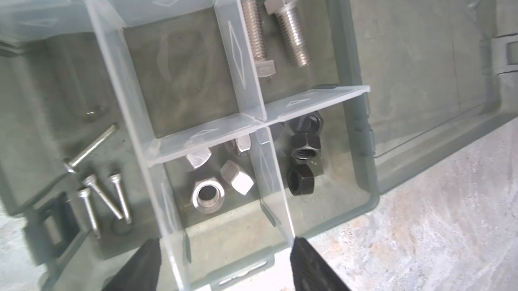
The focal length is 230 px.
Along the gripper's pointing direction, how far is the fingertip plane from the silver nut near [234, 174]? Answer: about 6.9 cm
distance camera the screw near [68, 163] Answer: about 14.7 cm
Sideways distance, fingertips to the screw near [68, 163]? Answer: left 10.2 cm
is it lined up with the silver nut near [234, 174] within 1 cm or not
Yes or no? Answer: no
